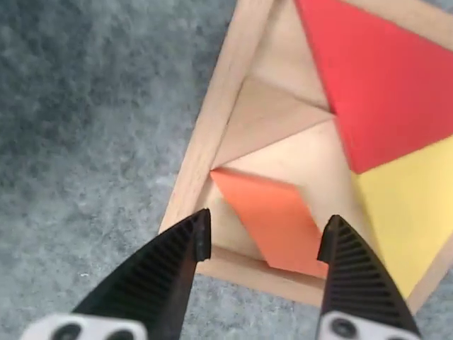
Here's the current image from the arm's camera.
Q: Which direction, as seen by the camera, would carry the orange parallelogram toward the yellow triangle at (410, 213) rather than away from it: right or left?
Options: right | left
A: right
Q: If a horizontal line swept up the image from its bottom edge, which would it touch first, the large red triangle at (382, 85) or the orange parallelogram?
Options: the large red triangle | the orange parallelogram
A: the orange parallelogram
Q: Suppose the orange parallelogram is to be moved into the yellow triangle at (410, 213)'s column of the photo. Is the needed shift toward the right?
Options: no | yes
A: yes
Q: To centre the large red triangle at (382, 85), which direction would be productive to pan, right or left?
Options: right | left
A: right
